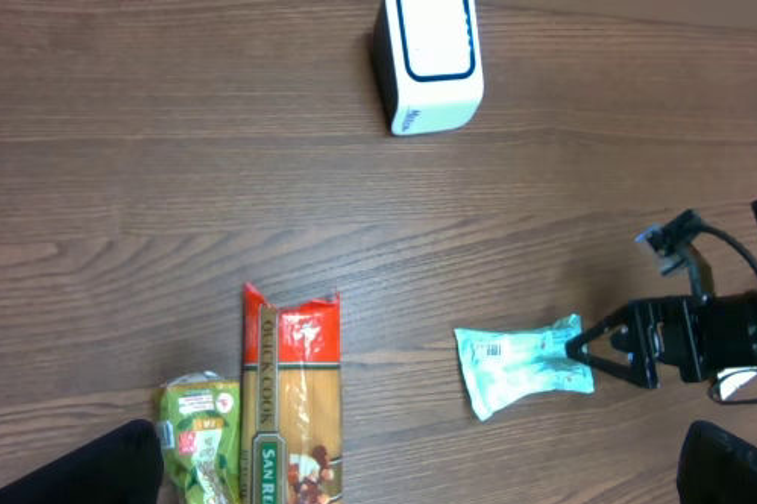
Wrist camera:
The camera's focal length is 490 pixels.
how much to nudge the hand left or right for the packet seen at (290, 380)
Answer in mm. Left by 95 mm.
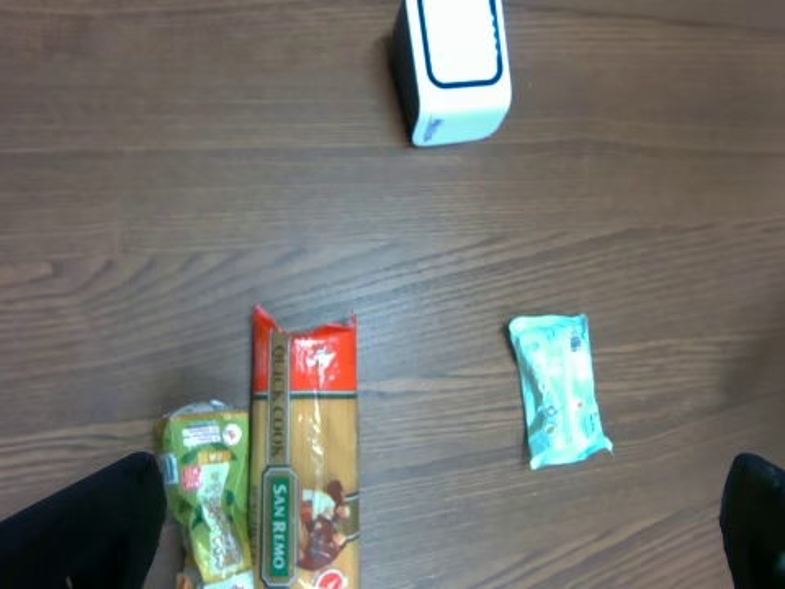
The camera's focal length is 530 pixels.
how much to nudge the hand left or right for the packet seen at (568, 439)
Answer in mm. Right by 119 mm.
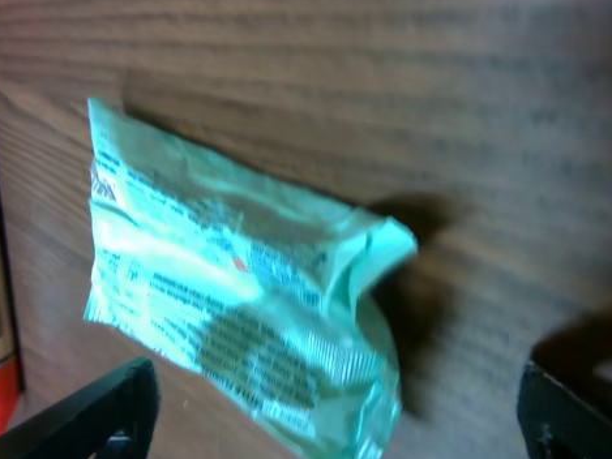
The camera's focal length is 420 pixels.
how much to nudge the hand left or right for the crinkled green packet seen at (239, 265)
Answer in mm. Left by 23 mm.
